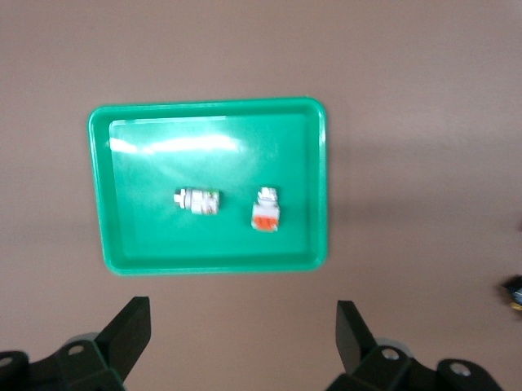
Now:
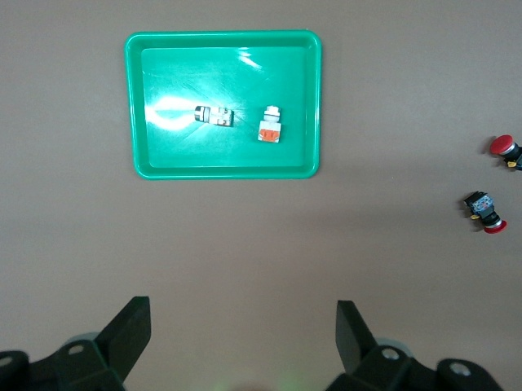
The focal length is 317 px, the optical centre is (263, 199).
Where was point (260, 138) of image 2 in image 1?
[254, 226]
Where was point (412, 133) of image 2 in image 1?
[437, 209]
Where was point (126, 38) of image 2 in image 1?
[89, 112]
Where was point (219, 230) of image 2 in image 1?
[209, 329]
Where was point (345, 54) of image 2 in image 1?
[354, 122]
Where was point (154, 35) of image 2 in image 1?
[122, 108]
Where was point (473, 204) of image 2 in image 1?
[516, 293]
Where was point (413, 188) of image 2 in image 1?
[440, 273]
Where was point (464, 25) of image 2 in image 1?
[496, 83]
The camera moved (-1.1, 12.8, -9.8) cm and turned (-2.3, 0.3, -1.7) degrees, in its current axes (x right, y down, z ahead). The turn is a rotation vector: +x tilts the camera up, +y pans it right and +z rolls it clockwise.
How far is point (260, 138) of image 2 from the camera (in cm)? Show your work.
Match in image 1: (254, 226)
Lens distortion: small
Corrected for the turn = (254, 226) rotated by (2.3, -0.3, 1.7) degrees = (252, 213)
Shift in y = 213 - 138 = 75 px
Pixels from centre = 213 - 199 = 14 px
Depth = (focal length * move down - pixels from centre * move ahead) / shift = (317 * 12.8 - 14 * (-9.8)) / 75 = (4057.6 - (-137.2)) / 75 = 4194.8 / 75 = 55.9 cm
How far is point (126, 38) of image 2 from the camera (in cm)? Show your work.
Match in image 1: (89, 112)
Lens distortion: small
Corrected for the turn = (89, 112) rotated by (2.3, -0.3, 1.7) degrees = (88, 93)
Shift in y = 93 - 38 = 55 px
Pixels from centre = 93 - 199 = -106 px
Depth = (focal length * move down - pixels from centre * move ahead) / shift = (317 * 12.8 - (-106) * (-9.8)) / 55 = (4057.6 - 1038.8) / 55 = 3018.8 / 55 = 54.9 cm
